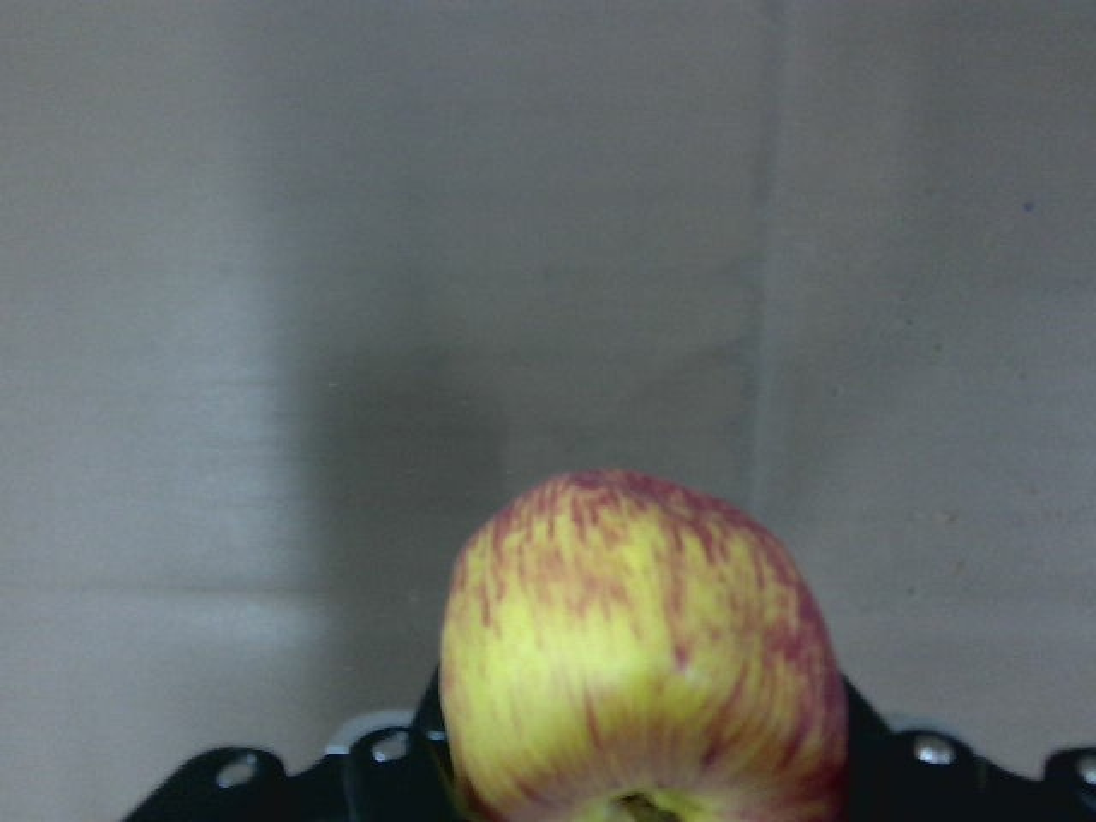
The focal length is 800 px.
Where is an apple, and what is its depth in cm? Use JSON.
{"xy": [641, 668], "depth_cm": 10.2}
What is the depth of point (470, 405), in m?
0.209
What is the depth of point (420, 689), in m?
0.230
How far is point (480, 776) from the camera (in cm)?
10.7
